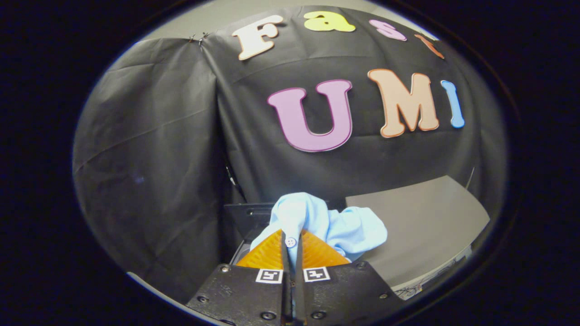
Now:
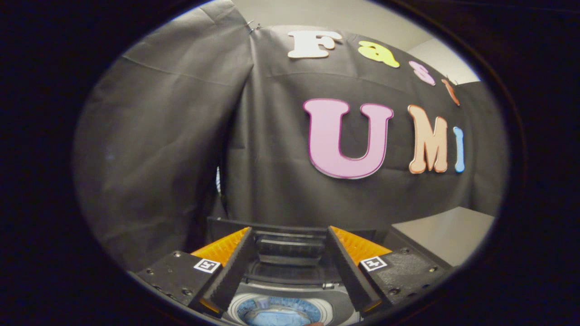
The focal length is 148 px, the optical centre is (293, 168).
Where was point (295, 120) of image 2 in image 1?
[266, 113]
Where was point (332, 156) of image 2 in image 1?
[305, 136]
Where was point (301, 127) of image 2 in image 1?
[272, 118]
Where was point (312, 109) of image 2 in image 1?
[275, 102]
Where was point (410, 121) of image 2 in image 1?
[374, 86]
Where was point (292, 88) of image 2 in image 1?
[254, 87]
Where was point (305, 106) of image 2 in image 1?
[269, 101]
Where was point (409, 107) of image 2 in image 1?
[370, 73]
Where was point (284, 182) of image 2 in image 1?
[275, 163]
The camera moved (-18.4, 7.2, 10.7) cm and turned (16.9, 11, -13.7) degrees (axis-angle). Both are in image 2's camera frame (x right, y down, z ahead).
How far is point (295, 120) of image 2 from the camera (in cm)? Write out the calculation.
In image 1: (266, 113)
Lens distortion: too large to triangulate
Depth ≈ 48.2 cm
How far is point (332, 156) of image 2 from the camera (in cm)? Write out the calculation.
In image 1: (305, 136)
Lens distortion: too large to triangulate
Depth ≈ 47.6 cm
